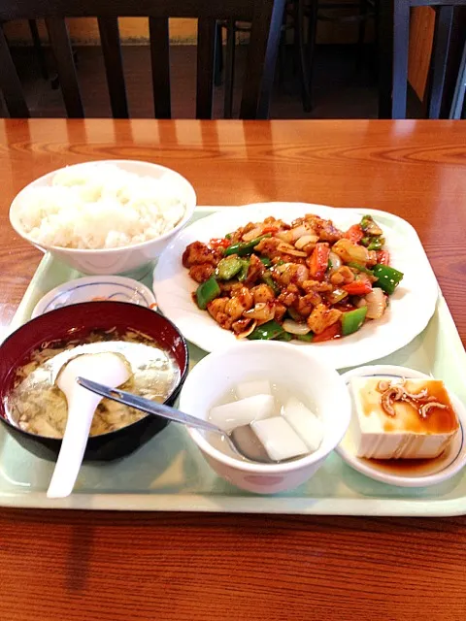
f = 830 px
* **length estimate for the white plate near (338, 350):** 9.0 in
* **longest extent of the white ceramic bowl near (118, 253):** 5.4 in
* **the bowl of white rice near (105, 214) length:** 6.1 in
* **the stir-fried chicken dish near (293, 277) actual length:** 6.8 in
